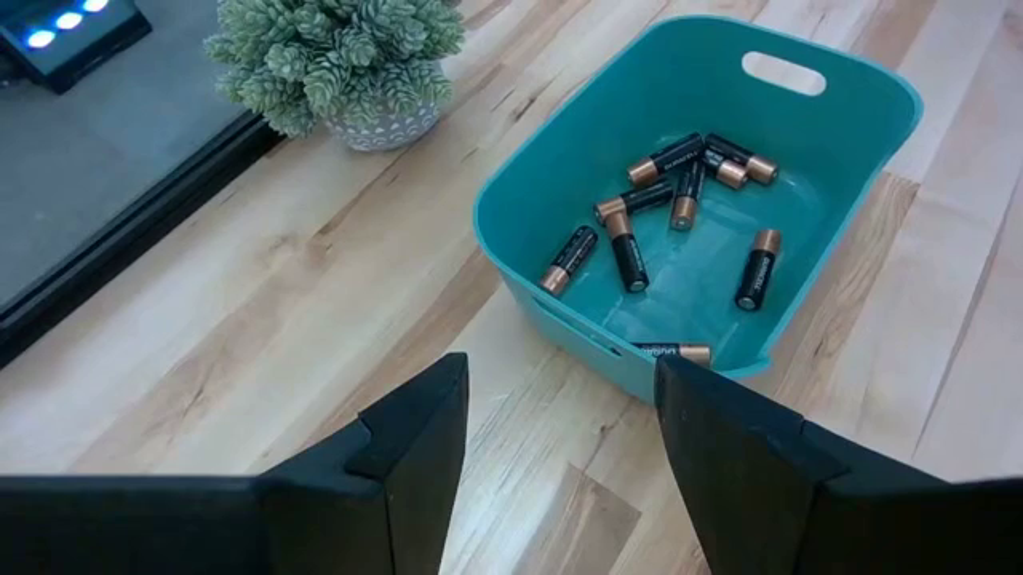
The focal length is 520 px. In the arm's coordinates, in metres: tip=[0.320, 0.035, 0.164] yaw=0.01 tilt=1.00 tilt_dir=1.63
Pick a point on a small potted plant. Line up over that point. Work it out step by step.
Small potted plant: pixel (331, 61)
Spot straight below the gripper: (568, 545)
Error right in the image ≈ -0.116 m
Error up in the image ≈ 0.223 m
Image right, in the arm's axes = (cos(yaw), sin(yaw)) = (cos(0.01), sin(0.01)) = (1.000, 0.010)
Image up, in the arm's axes = (-sin(yaw), cos(yaw)) = (-0.010, 1.000)
Move = error right * image right + error up * image up = -0.116 * (1.000, 0.010) + 0.223 * (-0.010, 1.000) = (-0.118, 0.222) m
Target = tip + move = (0.320, 0.035) + (-0.118, 0.222) = (0.202, 0.257) m
Distance to move = sqrt((-0.118)^2 + 0.222^2) = 0.251 m
Lined up before moving (within 0.02 m)? 0.251 >= 0.02, so no
